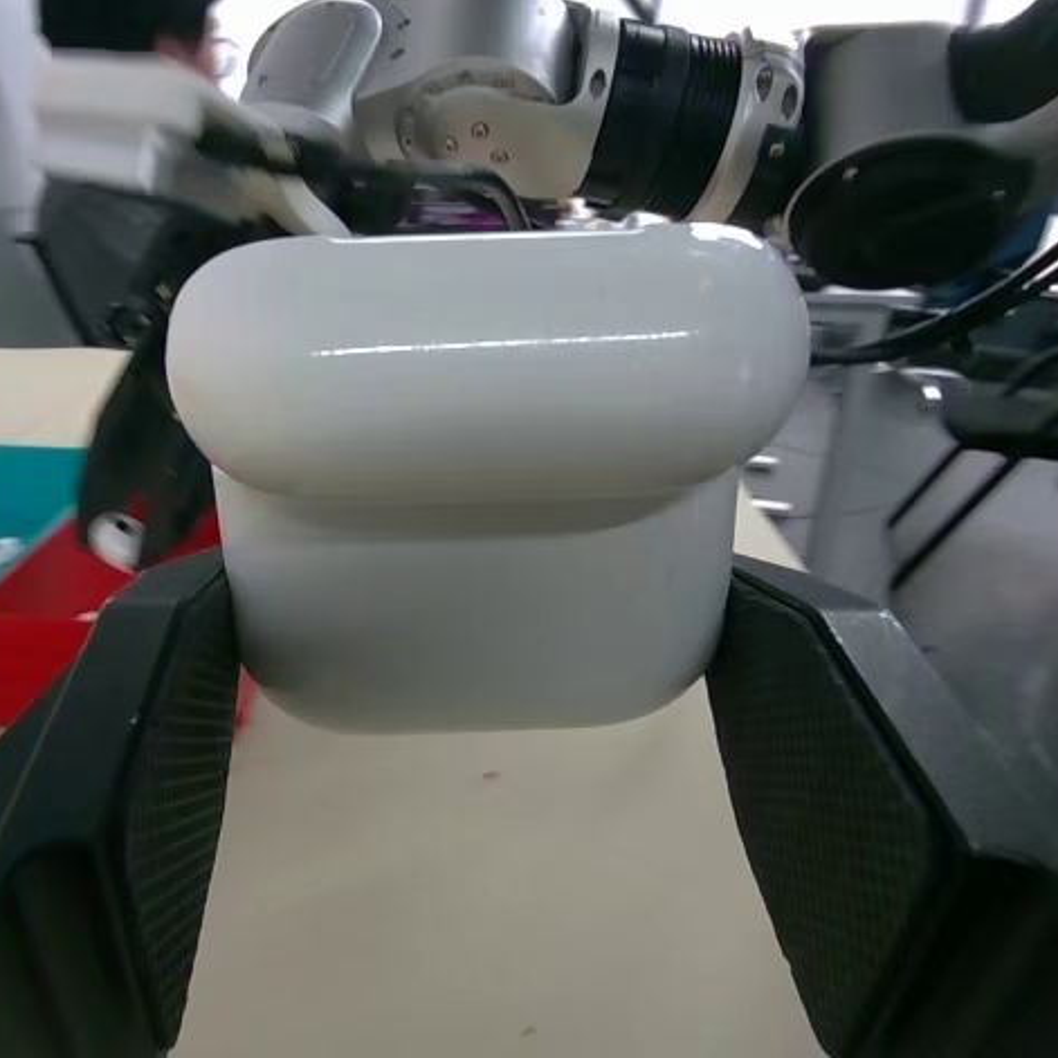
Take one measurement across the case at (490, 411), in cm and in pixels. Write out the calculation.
Physical span ~ 4.8 cm
Endpoints: (483, 234), (504, 727)
Span in the image = sqrt((504 - 483)**2 + (727 - 234)**2) = 493 px
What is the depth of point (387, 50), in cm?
28.7
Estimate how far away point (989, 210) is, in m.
0.29
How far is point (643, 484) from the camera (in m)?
0.07
